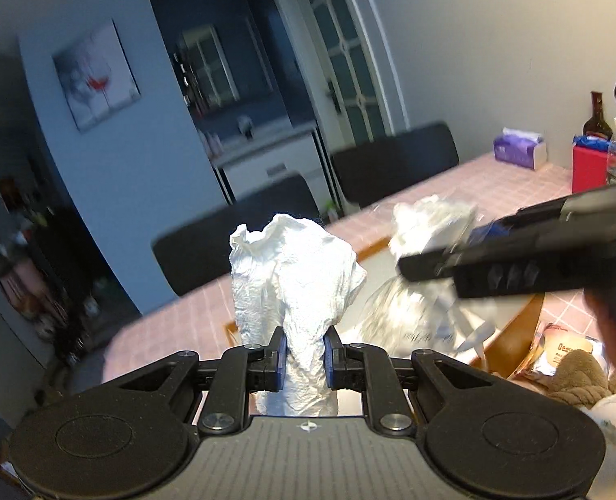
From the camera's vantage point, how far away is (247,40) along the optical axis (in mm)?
1947

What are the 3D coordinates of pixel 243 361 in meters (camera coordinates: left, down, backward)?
(0.021, 0.036, -0.091)

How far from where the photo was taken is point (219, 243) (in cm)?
68.4

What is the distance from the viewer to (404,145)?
793 mm

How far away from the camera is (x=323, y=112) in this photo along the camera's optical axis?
1836 mm

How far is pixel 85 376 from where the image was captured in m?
1.561

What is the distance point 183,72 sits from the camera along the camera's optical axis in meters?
1.668

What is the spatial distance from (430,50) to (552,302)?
954mm

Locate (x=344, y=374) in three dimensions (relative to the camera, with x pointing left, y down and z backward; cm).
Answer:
(-1.2, 4.2, -9.5)

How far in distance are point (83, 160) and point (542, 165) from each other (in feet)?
6.983

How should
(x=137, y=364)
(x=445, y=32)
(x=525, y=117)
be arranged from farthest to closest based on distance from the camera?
(x=445, y=32), (x=525, y=117), (x=137, y=364)

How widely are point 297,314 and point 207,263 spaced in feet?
1.945

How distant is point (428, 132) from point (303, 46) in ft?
4.295

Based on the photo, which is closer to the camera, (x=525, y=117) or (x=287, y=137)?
(x=525, y=117)

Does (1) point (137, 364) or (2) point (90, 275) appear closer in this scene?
(1) point (137, 364)

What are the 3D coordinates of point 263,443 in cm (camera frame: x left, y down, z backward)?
(0.9, 4.0, -5.3)

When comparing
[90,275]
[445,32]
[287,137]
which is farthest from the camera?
[90,275]

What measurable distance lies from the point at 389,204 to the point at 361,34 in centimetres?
90.7

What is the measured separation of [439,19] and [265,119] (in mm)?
1735

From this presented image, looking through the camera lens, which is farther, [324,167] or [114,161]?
[324,167]

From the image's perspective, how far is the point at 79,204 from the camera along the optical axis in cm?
144.5

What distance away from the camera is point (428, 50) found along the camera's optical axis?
0.855 meters

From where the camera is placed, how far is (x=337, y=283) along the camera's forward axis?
0.142 metres
